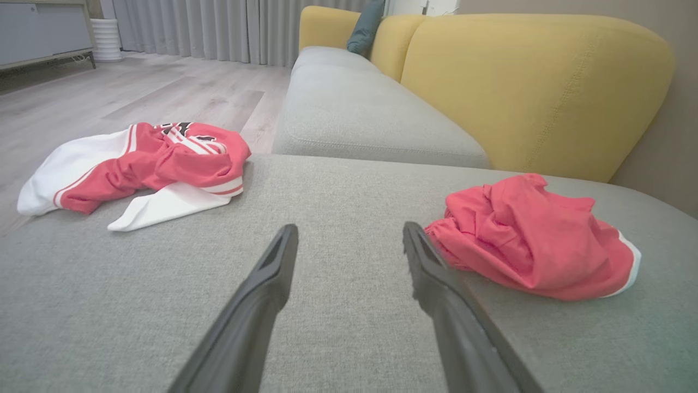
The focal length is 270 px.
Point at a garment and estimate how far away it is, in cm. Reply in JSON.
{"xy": [519, 233], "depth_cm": 21.1}
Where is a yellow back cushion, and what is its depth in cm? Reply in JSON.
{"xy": [548, 82], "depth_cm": 58.6}
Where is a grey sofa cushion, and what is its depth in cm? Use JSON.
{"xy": [115, 298], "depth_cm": 19.2}
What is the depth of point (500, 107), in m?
0.726
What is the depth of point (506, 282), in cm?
21.4
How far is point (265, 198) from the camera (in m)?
0.312
